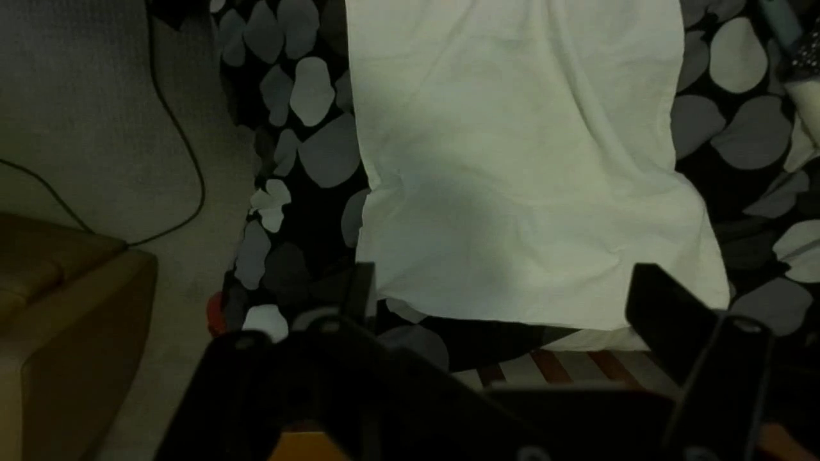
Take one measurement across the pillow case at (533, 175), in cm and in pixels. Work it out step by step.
Actual size ≈ 39.1 cm
Opposite edges: (368, 175), (682, 175)
Apparent size = 682 − 368 = 314 px
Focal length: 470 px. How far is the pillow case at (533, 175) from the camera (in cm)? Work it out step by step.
Distance from the camera = focal length × actual size ÷ apparent size = 470 × 39.1 ÷ 314 = 58.5 cm
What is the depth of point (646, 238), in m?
0.570
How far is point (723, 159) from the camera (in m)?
0.603
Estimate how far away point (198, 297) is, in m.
1.405
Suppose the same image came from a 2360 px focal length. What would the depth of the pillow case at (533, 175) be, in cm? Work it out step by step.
Distance from the camera = focal length × actual size ÷ apparent size = 2360 × 39.1 ÷ 314 = 293.9 cm
